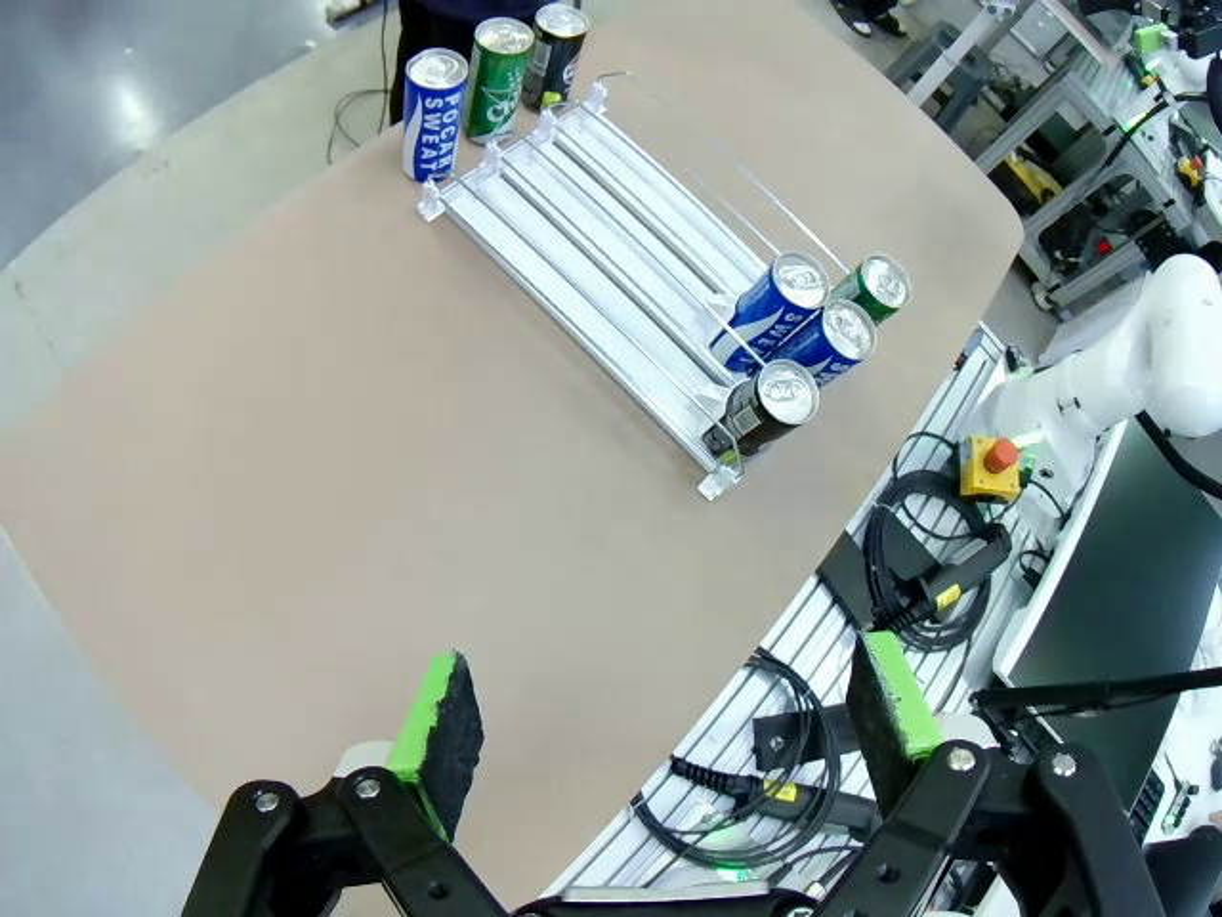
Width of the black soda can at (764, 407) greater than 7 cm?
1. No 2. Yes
1
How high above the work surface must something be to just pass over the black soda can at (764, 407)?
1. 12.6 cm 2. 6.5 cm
1
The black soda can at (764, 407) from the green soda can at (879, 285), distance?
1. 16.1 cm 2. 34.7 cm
1
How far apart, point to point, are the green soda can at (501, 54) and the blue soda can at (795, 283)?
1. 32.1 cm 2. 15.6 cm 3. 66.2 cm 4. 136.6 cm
1
